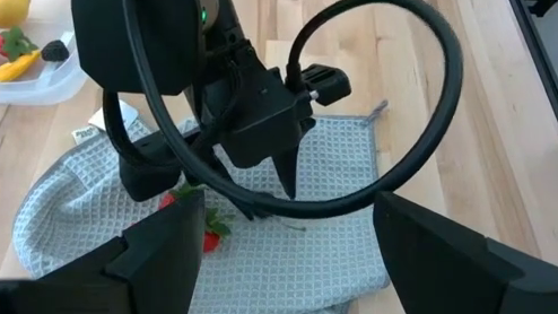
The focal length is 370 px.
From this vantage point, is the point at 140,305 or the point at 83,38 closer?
the point at 140,305

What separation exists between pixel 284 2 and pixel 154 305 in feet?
1.481

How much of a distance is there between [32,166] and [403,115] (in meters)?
0.382

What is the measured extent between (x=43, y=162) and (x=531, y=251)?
46.3 centimetres

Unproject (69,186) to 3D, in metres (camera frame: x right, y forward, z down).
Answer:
(-0.194, 0.327, 0.028)

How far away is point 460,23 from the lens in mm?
462

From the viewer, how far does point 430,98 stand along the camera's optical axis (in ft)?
1.340

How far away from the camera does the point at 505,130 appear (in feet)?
1.301

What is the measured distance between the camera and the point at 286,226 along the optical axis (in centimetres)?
33.2

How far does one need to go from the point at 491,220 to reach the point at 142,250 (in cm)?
36.2

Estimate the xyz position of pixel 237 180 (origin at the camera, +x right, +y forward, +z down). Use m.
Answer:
(-0.040, 0.349, 0.022)

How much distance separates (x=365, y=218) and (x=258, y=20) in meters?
0.267

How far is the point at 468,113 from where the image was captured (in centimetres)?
40.3

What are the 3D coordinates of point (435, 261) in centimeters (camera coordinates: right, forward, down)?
(3.2, 7.8, 2.1)

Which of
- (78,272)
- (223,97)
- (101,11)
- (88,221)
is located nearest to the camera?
(78,272)

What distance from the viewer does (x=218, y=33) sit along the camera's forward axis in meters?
0.229

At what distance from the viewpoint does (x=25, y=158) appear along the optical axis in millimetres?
345

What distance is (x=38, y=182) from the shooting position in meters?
0.321

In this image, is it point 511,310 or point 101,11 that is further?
point 101,11

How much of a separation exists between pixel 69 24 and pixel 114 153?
0.190m

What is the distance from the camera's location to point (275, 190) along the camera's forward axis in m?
0.346

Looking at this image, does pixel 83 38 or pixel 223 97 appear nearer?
pixel 83 38

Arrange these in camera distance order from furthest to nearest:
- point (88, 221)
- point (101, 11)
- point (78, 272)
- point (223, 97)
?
point (88, 221) → point (223, 97) → point (101, 11) → point (78, 272)
